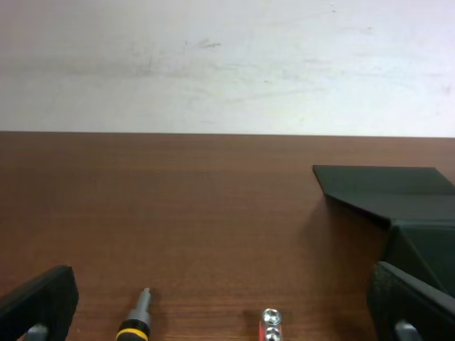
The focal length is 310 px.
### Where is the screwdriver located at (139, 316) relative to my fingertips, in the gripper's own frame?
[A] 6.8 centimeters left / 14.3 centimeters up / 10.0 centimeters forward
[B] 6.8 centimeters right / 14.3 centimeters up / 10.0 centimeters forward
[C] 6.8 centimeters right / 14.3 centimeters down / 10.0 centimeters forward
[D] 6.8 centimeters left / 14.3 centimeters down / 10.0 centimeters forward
D

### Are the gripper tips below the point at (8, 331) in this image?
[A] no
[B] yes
A

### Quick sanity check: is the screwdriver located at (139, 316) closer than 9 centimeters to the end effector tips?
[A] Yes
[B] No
B

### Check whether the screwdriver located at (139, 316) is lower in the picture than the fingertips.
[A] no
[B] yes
B

